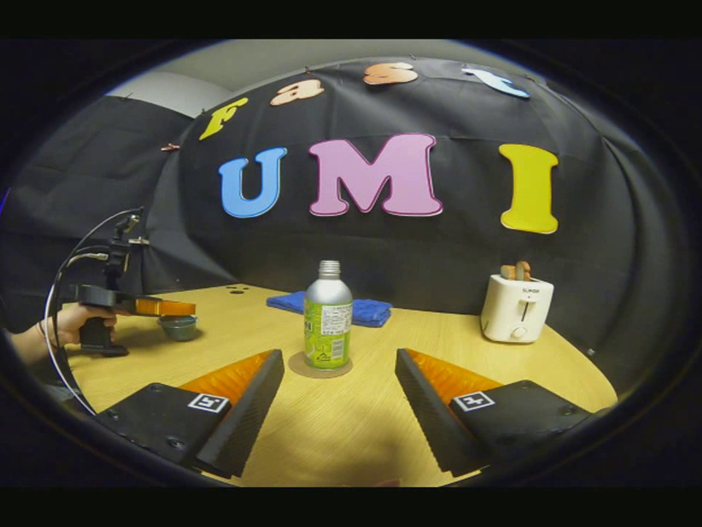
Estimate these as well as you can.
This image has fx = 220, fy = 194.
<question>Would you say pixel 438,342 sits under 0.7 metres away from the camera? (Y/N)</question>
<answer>Y.</answer>
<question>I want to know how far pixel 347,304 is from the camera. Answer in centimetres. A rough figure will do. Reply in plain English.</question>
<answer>The depth of pixel 347,304 is 28 centimetres.</answer>
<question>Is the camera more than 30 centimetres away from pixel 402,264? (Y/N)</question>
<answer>Y.</answer>
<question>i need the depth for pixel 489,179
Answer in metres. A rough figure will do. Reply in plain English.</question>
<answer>The estimated depth of pixel 489,179 from the camera is 0.46 metres.</answer>
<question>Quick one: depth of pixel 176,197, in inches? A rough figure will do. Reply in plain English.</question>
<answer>Seen from the camera, pixel 176,197 lies at a depth of 24 inches.</answer>
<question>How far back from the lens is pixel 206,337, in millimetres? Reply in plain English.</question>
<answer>From the lens, pixel 206,337 is about 323 millimetres away.</answer>
